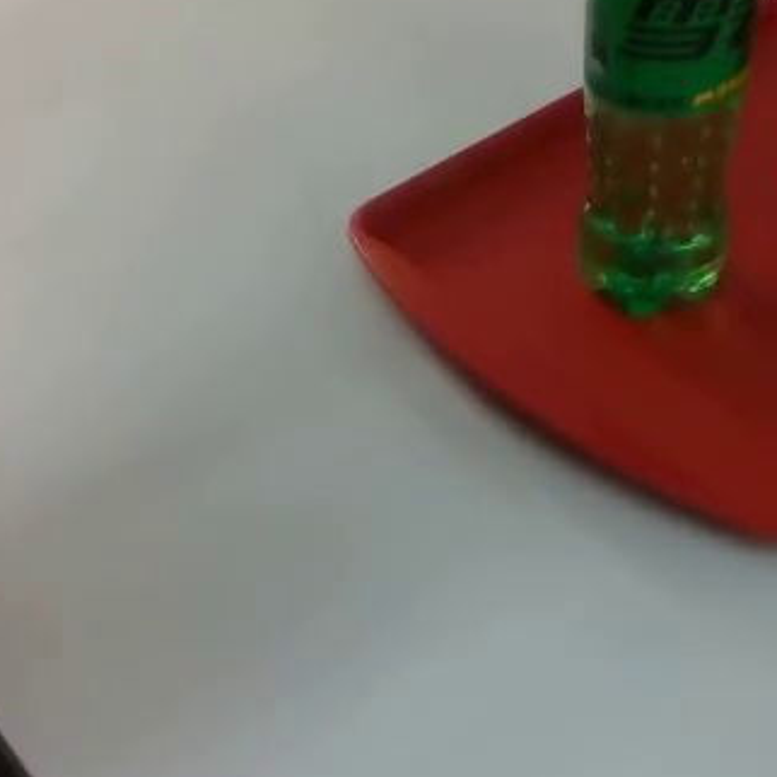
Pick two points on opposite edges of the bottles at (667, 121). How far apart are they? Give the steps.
Physical size ~ 5.4 cm
Endpoints: (587, 119), (734, 123)
Apparent size = sqrt((734 - 587)**2 + (123 - 119)**2) = 147 px
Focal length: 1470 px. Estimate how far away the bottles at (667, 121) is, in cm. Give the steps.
Distance = focal length * physical size / apparent size = 1470 * 5.4 / 147 = 54.0 cm
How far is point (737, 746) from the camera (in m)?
0.464
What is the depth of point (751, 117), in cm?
69.7
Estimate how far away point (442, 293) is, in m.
0.610
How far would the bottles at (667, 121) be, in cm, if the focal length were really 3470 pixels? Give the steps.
Distance = focal length * physical size / apparent size = 3470 * 5.4 / 147 = 127.5 cm
